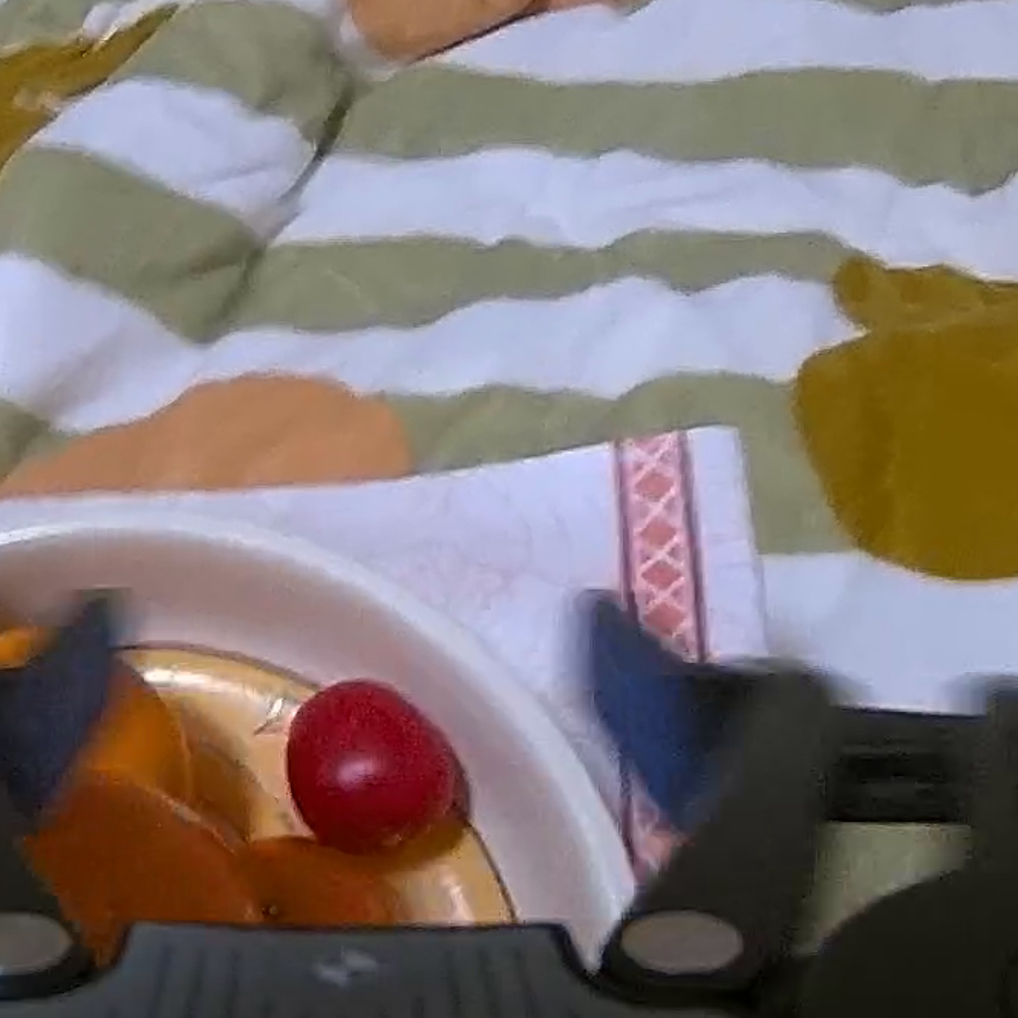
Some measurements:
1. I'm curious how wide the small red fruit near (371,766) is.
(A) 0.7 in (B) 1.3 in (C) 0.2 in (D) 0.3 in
B
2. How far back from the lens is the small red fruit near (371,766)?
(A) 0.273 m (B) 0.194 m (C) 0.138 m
B
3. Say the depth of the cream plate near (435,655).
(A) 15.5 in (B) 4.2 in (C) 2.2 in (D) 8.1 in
D
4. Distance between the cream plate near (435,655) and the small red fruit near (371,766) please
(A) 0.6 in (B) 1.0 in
B
